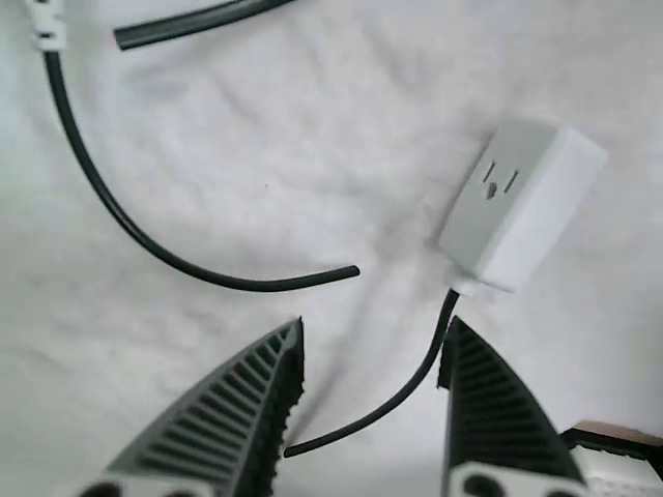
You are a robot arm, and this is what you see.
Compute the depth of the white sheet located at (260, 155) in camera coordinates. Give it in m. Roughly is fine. 0.15 m
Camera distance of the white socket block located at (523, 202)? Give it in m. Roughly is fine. 0.14 m
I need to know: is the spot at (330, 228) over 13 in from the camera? No
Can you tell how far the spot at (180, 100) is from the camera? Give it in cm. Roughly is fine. 14 cm
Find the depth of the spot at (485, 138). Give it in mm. 154 mm
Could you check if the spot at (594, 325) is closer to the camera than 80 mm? No
